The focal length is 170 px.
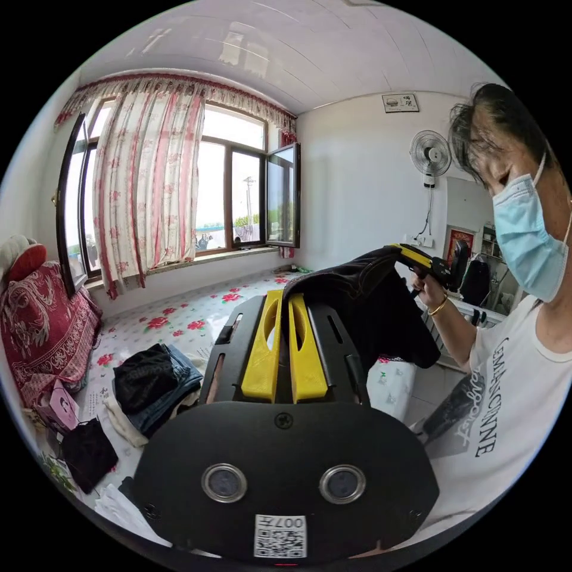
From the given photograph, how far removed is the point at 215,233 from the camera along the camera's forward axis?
2364 mm

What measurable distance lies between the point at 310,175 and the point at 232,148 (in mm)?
1359

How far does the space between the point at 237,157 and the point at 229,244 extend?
1.496 m

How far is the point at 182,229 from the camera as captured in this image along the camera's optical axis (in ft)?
6.052

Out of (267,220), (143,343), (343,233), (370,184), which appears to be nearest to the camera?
(143,343)

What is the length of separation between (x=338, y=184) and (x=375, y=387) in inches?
101.06

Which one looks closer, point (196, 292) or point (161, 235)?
point (161, 235)

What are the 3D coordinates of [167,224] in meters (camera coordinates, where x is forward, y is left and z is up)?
(1.671, 1.529, 0.829)

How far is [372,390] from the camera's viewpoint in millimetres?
786

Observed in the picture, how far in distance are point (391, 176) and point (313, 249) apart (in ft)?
5.573

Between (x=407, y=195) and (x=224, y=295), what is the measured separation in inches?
107.05

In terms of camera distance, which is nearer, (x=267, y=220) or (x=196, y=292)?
(x=196, y=292)

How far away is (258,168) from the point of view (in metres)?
2.456

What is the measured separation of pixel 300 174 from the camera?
2.275 m

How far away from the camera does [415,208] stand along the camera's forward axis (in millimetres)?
1607

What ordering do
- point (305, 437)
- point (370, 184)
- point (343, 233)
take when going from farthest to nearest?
1. point (343, 233)
2. point (370, 184)
3. point (305, 437)

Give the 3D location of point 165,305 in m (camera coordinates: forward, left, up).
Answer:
(1.732, 1.529, -0.173)

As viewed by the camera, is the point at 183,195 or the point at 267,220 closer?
the point at 183,195

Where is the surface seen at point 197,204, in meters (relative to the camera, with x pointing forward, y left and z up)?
(1.982, 1.301, 1.226)

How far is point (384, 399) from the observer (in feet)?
2.378

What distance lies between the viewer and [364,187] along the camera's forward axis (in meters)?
1.939

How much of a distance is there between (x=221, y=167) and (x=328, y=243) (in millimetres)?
2105

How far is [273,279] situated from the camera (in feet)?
8.775
